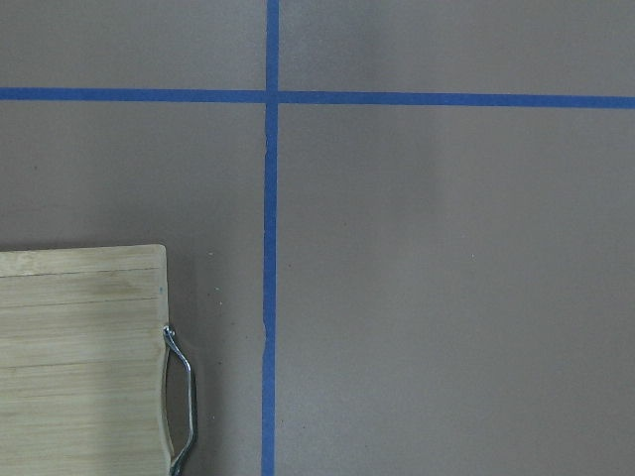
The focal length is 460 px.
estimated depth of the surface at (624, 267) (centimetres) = 37.9
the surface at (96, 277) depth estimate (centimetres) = 34.6
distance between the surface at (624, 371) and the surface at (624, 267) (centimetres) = 8.6
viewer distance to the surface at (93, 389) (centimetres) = 34.2
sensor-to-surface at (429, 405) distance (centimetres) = 37.0
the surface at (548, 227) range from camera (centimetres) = 37.8
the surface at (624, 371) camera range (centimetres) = 37.6
